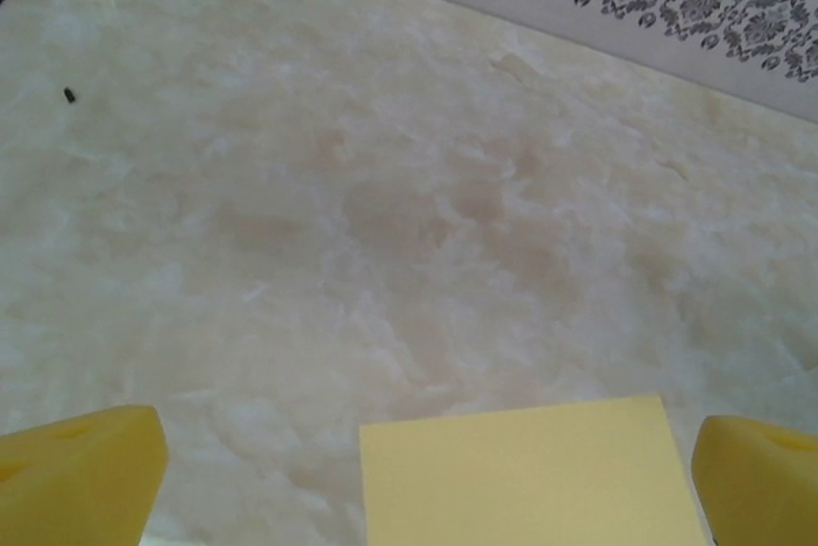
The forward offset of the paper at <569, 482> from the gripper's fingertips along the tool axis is 13.9cm.
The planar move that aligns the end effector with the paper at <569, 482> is 7.8cm right and 17.9cm down.
